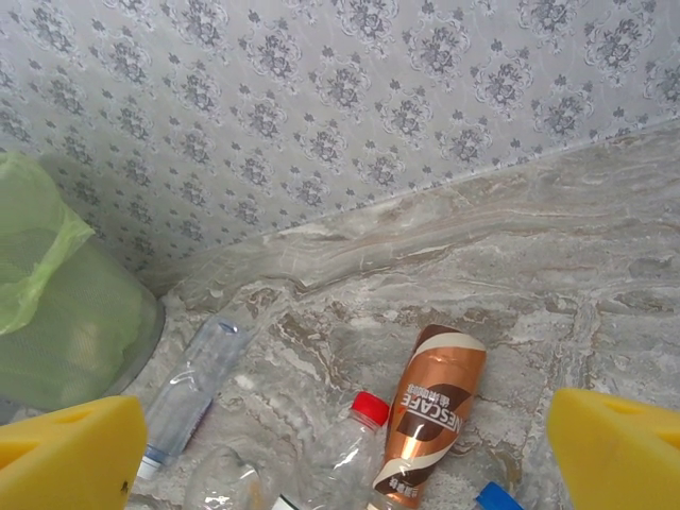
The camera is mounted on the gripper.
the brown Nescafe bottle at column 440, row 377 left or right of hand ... right
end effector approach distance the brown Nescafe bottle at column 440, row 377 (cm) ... 18.0
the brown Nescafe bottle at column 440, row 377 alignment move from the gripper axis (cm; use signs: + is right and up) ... 7.6, -15.0
